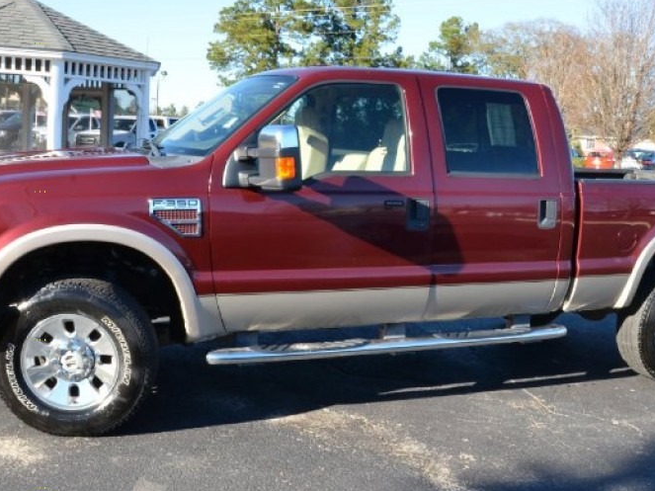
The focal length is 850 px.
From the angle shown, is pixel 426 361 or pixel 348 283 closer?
pixel 348 283

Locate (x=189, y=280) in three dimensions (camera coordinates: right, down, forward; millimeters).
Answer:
(-760, 189, 4677)

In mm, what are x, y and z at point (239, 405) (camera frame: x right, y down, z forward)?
(-546, 994, 5299)

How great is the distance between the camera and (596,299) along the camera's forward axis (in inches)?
228

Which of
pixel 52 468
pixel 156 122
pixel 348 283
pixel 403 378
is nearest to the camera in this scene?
pixel 52 468

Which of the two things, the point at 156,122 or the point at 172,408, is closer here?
the point at 172,408

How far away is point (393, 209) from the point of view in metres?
5.03

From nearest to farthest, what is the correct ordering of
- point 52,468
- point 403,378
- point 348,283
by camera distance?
point 52,468, point 348,283, point 403,378

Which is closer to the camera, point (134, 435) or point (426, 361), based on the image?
point (134, 435)

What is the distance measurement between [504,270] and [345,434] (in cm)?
148

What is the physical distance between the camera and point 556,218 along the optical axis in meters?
5.51

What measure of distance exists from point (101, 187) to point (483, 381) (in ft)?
9.95

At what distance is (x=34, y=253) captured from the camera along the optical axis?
15.0 feet

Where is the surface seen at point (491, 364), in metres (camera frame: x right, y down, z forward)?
(1.26, 0.91, 6.50)

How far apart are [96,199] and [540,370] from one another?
358 cm

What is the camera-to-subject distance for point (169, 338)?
16.6ft

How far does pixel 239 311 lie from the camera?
4877mm

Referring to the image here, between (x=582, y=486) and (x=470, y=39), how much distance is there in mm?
44642

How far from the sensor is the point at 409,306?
5253 mm

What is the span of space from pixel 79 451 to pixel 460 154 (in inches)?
112

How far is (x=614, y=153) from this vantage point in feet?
89.8

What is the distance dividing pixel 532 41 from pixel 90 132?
40.5 metres

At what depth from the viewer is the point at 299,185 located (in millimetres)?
4723
